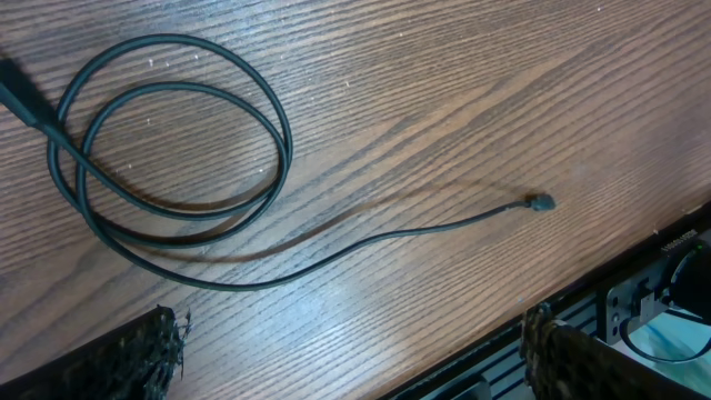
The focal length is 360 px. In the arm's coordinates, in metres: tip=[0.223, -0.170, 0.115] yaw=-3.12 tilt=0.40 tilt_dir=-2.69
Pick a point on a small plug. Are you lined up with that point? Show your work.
Small plug: at (541, 203)
Going straight down, the gripper lands at: (277, 200)
Gap right in the picture ≈ 0.202 m
Gap up in the picture ≈ -0.022 m
Picture right, in the arm's axes = (cos(yaw), sin(yaw)) = (cos(-3.12), sin(-3.12)) = (-1.000, -0.022)
Picture up, in the arm's axes = (-sin(yaw), cos(yaw)) = (0.022, -1.000)
Move = gap right · picture right + gap up · picture up = 0.202 · (-1.000, -0.022) + (-0.022) · (0.022, -1.000) = (-0.202, 0.018) m
New position = tip + move = (0.223, -0.170) + (-0.202, 0.018) = (0.021, -0.152) m
Length of the move = √((-0.202)² + 0.018²) = 0.203 m
Lined up (within 0.02 m)? 0.203 ≥ 0.02, so no
